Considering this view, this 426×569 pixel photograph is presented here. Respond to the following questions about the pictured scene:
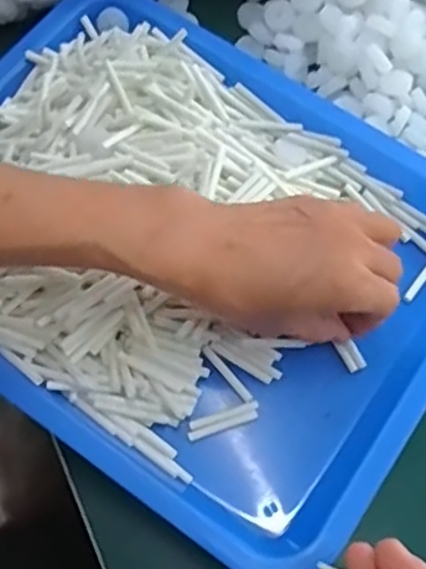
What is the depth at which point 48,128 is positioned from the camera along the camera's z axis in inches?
17.14

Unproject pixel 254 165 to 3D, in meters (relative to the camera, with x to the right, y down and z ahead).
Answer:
(0.025, -0.073, 0.443)

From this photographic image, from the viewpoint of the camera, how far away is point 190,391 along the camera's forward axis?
1.312 feet

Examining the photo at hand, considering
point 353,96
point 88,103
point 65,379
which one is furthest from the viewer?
point 353,96

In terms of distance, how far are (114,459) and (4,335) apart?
0.308 feet

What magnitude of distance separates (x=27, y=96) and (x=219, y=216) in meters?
0.18

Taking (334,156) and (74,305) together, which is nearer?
(74,305)

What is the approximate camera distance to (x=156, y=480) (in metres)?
0.38

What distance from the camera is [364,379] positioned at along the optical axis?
41.3cm

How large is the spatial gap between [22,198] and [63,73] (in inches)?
6.09

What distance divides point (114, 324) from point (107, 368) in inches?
1.00

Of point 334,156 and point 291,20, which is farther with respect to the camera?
point 291,20

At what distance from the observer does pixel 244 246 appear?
1.132 ft

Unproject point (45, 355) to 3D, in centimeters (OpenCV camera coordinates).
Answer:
(-9.3, 3.9, 39.4)

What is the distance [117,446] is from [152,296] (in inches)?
3.37

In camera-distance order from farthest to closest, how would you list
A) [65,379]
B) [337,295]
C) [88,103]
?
[88,103] → [65,379] → [337,295]

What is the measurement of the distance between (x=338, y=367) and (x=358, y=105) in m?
0.18

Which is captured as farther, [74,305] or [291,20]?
[291,20]

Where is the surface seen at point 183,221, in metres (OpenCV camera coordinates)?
(-0.014, -0.030, 0.345)

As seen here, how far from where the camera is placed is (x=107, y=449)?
0.38 meters

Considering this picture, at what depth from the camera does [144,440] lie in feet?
1.27

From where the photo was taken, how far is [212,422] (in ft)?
1.30

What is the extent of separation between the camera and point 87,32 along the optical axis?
0.48 meters
